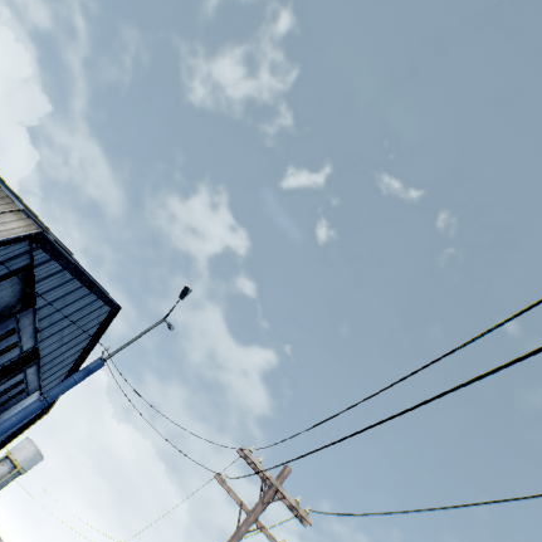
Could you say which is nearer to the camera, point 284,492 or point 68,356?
point 284,492

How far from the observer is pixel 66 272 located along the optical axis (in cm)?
2038

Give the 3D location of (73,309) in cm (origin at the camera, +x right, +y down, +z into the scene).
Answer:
(-1247, 250, 2383)

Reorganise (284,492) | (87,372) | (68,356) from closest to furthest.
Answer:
(87,372) < (284,492) < (68,356)

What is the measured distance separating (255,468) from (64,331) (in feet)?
66.4

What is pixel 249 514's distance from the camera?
870cm

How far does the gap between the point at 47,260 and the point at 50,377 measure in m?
14.3

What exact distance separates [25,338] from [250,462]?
1825 centimetres

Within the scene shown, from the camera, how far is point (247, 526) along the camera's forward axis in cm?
850

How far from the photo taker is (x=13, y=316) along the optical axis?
18994 millimetres

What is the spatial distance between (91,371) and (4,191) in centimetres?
1270

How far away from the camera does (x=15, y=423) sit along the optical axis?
23.5 feet

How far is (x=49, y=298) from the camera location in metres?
20.9

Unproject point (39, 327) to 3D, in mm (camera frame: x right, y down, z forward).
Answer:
(-13706, 3374, 22123)

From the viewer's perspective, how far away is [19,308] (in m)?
20.2

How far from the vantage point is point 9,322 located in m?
19.2

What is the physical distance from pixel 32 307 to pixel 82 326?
6.98 metres

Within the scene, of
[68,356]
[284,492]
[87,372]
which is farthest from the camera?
[68,356]

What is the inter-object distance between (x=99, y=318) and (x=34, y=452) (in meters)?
39.2

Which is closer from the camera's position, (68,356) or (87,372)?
(87,372)

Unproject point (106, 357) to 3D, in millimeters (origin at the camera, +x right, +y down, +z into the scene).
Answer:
(-3785, 1989, 8643)

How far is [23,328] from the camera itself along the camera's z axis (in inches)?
810

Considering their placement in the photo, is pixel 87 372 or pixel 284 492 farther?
pixel 284 492
